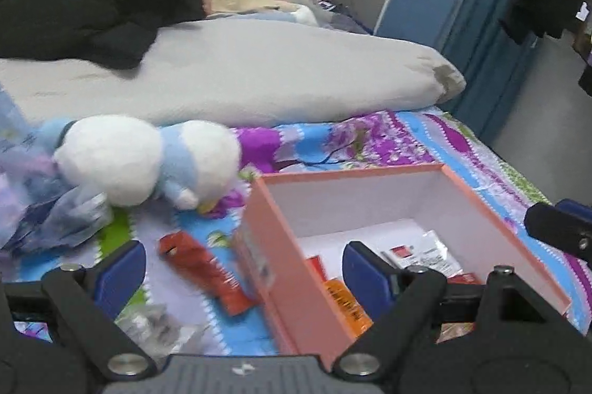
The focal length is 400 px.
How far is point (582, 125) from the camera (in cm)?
170.6
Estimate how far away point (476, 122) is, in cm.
229.3
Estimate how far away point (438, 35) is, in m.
1.71
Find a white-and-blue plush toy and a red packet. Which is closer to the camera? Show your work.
White-and-blue plush toy: pixel (188, 164), depth ≈ 47.6 cm
Red packet: pixel (180, 249), depth ≈ 42.8 cm
Compare the depths: 42.8 < 47.6
Answer: red packet
